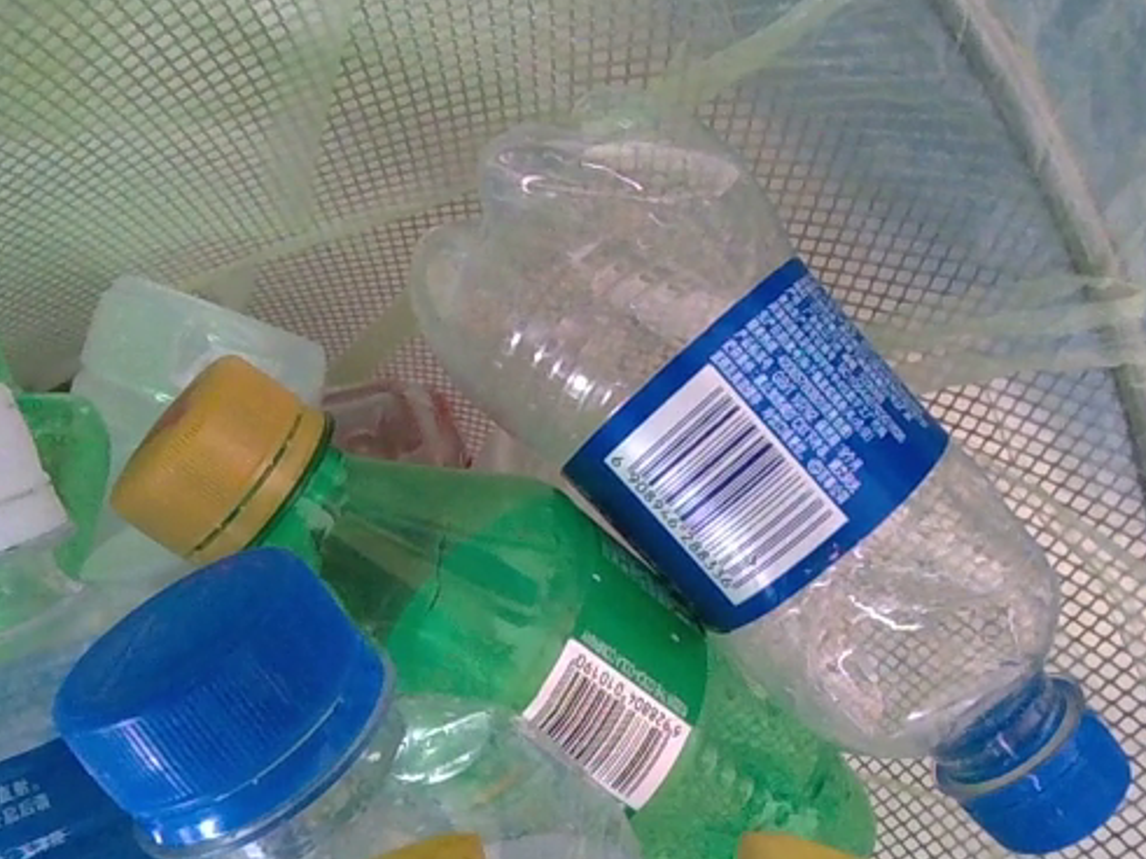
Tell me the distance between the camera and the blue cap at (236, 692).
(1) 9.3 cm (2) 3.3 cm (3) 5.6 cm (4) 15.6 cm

(1)

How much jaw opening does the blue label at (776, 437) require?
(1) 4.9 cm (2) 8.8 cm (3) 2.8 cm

(1)

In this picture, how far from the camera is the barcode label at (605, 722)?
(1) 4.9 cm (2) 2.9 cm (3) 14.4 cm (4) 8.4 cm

(3)

